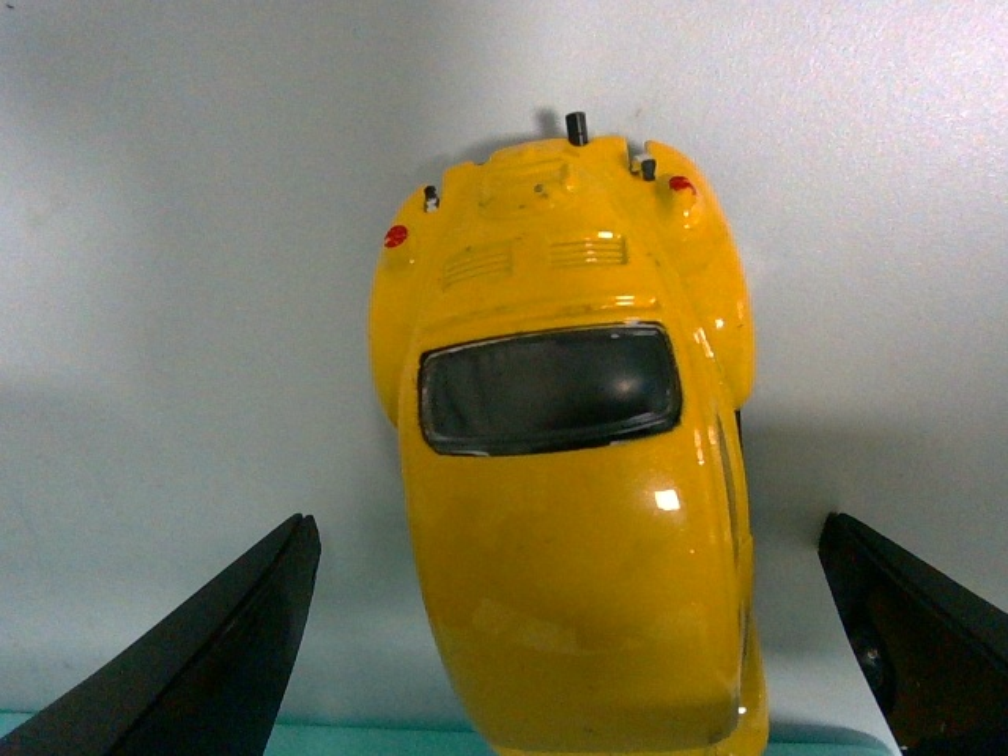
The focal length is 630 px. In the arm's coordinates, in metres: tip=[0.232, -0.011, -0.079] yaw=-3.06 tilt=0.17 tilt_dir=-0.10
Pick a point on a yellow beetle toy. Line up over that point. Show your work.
Yellow beetle toy: pixel (574, 520)
Going straight down, the gripper lands at: (558, 519)
Offset right in the picture: about 0.002 m
Offset up in the picture: about 0.025 m
Picture right, in the arm's axes = (cos(yaw), sin(yaw)) = (cos(-3.06), sin(-3.06)) = (-0.997, -0.082)
Picture up, in the arm's axes = (-sin(yaw), cos(yaw)) = (0.082, -0.997)
Move = offset right * picture right + offset up * picture up = 0.002 * (-0.997, -0.082) + 0.025 * (0.082, -0.997) = (0.000, -0.025) m
New position = tip + move = (0.232, -0.011) + (0.000, -0.025) = (0.232, -0.036) m
Length of the move = sqrt(0.000^2 + (-0.025)^2) = 0.025 m
Lined up already (within 0.02 m)? 0.025 >= 0.02, so no
